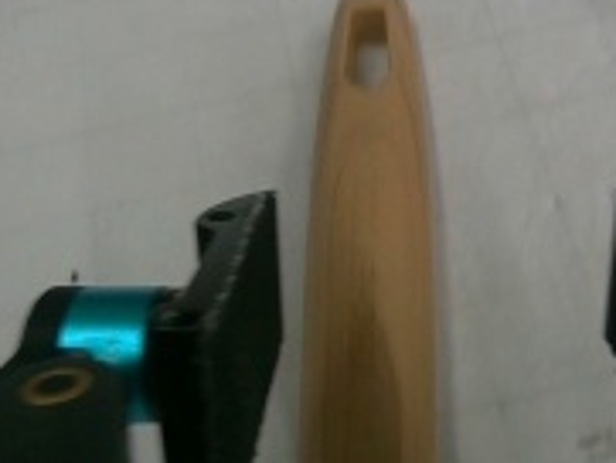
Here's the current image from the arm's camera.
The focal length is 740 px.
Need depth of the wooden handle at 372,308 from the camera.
The z-distance from the camera to the wooden handle at 372,308 is 122 mm.
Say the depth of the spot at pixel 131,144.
Seen from the camera, the spot at pixel 131,144 lies at a depth of 169 mm.
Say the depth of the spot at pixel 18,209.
Along the camera's viewing axis, the spot at pixel 18,209 is 168 mm out.
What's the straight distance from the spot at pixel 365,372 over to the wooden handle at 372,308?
Measured point to point, the spot at pixel 365,372 and the wooden handle at 372,308 are 11 mm apart.
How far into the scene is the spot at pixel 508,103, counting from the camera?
The distance from the camera to the spot at pixel 508,103 comes out to 157 mm.
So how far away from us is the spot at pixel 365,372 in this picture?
The picture puts the spot at pixel 365,372 at a depth of 118 mm.
